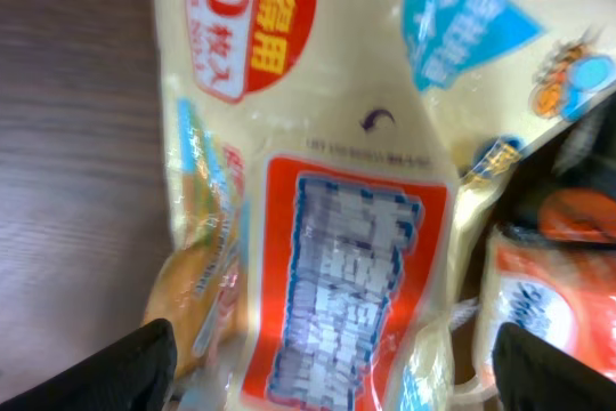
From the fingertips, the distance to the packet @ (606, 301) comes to 82 millimetres.
